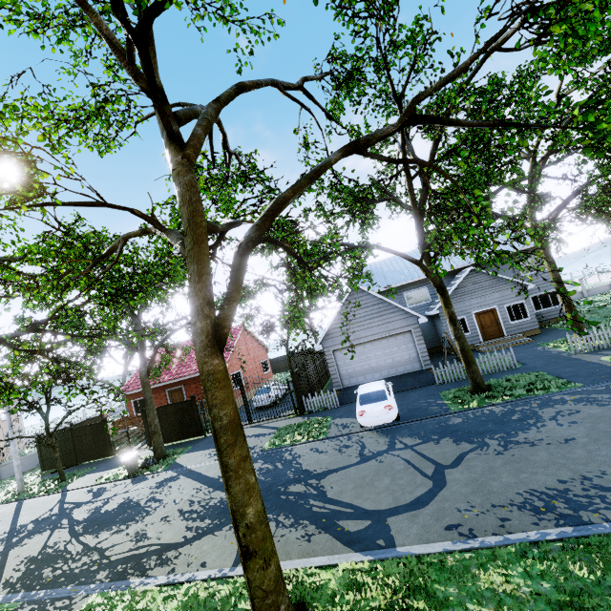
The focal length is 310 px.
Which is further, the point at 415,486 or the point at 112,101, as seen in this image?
the point at 112,101

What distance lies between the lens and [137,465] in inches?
627

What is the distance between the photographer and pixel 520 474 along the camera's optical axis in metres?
7.30

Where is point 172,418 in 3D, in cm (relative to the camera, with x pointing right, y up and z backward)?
(-856, -727, -1964)

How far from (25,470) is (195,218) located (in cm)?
3146

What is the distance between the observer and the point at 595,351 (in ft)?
47.7

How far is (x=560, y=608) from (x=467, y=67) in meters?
7.86

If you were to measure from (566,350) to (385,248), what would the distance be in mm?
11580

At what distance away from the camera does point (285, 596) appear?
15.8ft

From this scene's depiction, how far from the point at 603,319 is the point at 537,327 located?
12.6ft

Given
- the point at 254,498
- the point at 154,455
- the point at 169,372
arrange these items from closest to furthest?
the point at 254,498 < the point at 154,455 < the point at 169,372

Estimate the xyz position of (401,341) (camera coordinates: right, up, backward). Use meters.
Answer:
(5.84, -2.18, -18.61)

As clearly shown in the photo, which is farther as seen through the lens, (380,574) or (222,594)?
(222,594)

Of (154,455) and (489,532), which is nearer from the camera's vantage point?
(489,532)

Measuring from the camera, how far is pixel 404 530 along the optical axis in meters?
6.56

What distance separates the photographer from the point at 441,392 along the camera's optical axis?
14.8 metres

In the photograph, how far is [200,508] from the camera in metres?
10.1

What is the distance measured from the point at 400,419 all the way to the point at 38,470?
89.7 ft

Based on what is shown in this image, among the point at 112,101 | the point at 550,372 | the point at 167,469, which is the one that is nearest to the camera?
the point at 112,101

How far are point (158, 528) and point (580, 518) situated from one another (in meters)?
10.9

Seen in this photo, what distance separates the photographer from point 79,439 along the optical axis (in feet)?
69.4

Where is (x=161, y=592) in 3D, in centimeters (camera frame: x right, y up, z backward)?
(-316, -631, -672)

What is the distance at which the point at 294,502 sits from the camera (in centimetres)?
885
